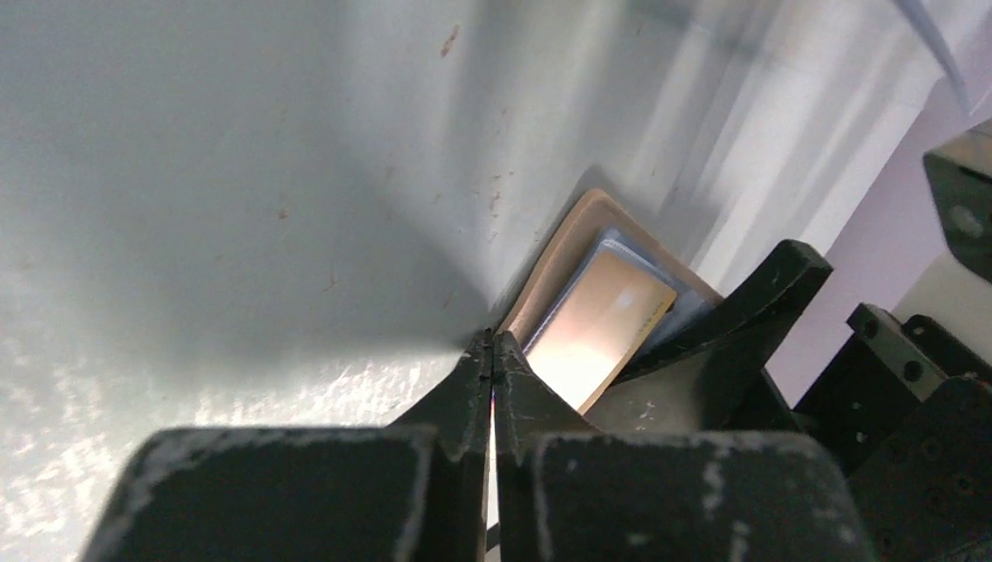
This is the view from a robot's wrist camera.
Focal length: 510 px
**How far does the hand need to go straight ahead to be even with the gold credit card @ <618, 299>? Measure in cm.**
2.4

**Check whether the gold credit card @ <618, 299> lies right of the TCP. (Y/N)**
Y.

